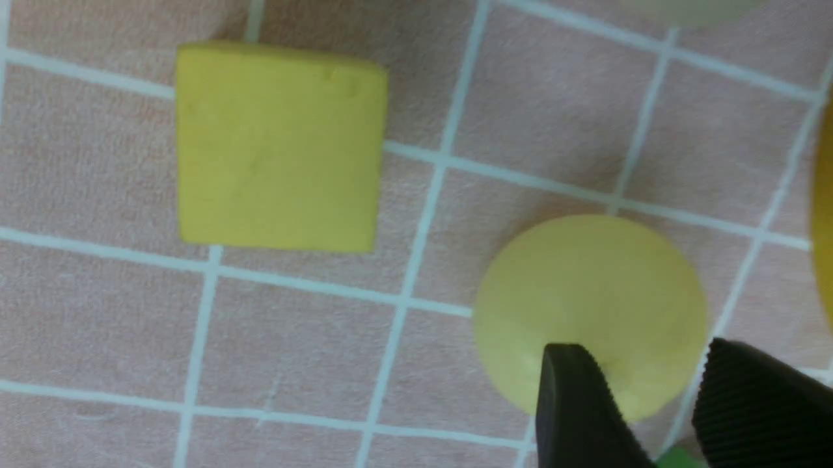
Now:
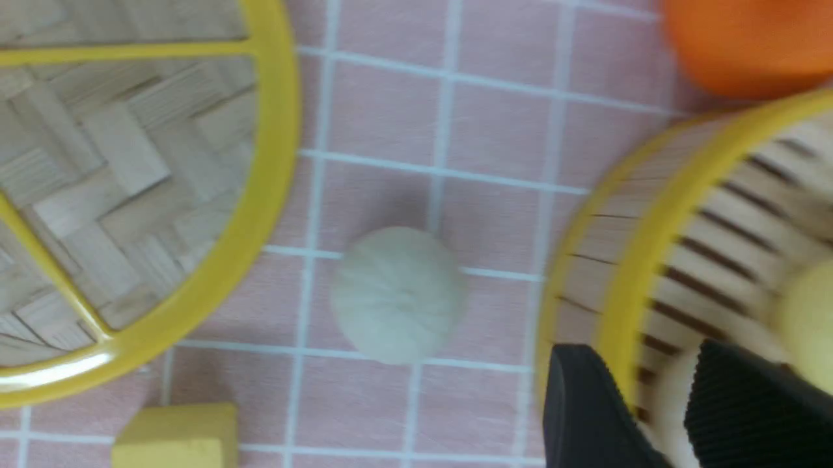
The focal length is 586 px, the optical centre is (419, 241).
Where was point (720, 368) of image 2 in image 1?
on the gripper
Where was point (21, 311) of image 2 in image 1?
out of view
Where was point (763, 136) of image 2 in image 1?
out of view
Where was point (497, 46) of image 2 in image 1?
out of view
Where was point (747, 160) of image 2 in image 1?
out of view
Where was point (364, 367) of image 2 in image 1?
[585, 41]
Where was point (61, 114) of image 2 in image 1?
out of view
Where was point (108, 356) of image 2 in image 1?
out of view
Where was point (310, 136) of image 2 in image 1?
out of view
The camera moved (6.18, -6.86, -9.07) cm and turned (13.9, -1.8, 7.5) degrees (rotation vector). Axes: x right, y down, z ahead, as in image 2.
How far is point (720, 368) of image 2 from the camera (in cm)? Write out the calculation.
In image 1: it moves with the camera, so can't triangulate
Depth by eye ≈ 10.8 cm
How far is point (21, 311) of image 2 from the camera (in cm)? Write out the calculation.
In image 1: out of view, so can't triangulate
Depth by eye ≈ 19.4 cm
